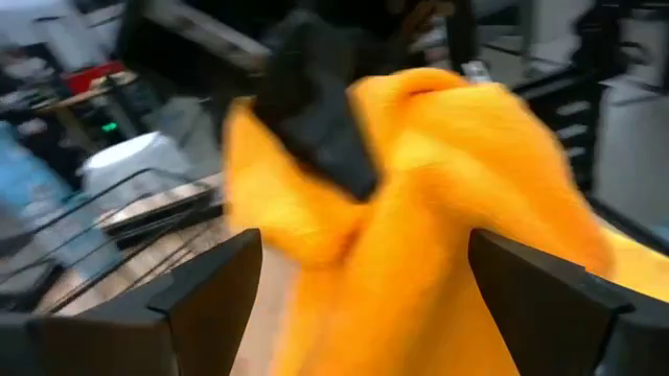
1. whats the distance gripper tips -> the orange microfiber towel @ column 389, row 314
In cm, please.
2.1 centimetres
